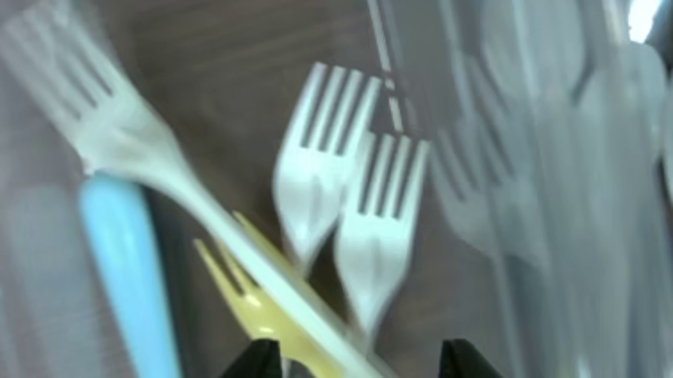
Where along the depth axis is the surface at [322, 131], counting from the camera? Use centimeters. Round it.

Looks like 21 centimeters.

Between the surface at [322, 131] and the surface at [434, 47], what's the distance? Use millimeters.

Somewhere around 51 millimeters.

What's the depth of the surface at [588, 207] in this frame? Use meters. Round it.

About 0.22 meters from the camera.

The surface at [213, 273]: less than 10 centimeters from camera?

no

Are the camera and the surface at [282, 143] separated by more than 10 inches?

no

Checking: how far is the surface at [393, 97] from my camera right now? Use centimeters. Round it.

Maybe 21 centimeters.

